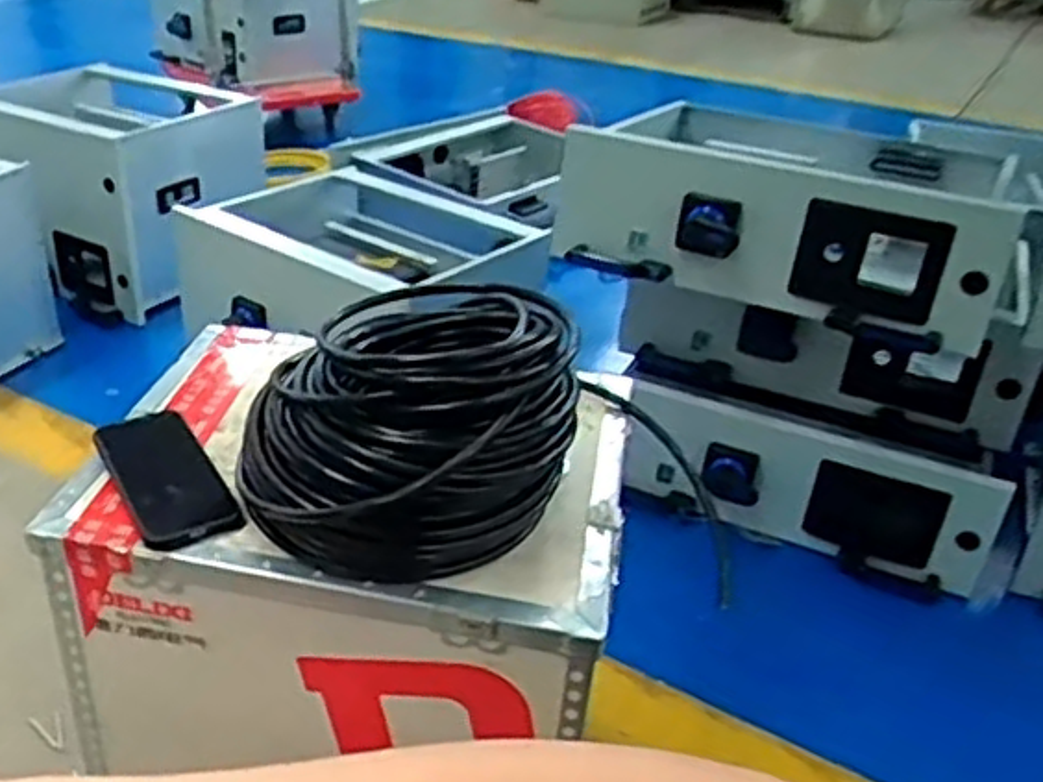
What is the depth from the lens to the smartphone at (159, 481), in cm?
85.1
